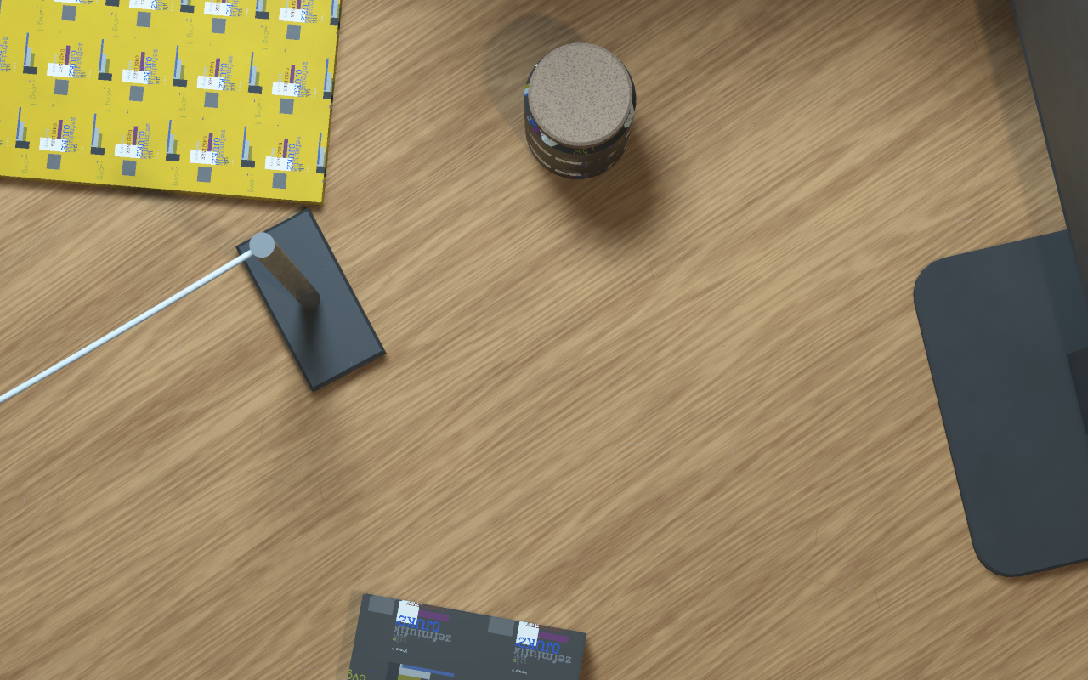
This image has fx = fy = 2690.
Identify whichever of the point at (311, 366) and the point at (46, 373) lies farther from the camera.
point at (311, 366)
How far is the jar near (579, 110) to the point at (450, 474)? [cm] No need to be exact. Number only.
28
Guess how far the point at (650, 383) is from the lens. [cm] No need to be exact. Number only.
182
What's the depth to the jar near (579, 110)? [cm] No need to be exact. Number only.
169
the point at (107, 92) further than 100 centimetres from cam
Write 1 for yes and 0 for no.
1
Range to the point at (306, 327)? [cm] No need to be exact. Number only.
181
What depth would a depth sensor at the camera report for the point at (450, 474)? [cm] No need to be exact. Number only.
181
